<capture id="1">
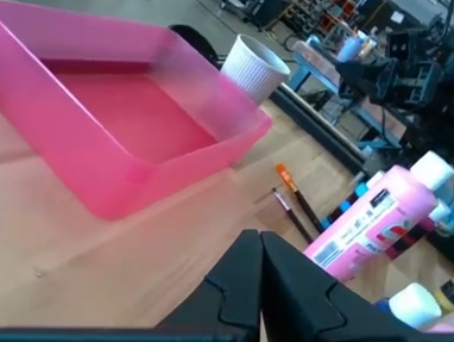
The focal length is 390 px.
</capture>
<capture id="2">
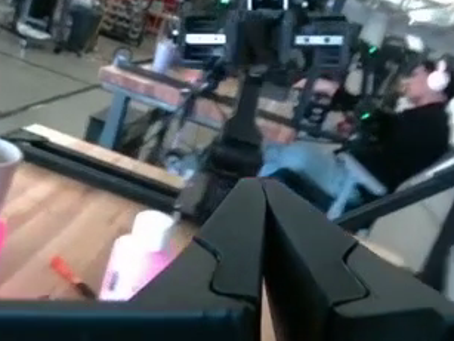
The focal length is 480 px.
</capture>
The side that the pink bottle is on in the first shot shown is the right.
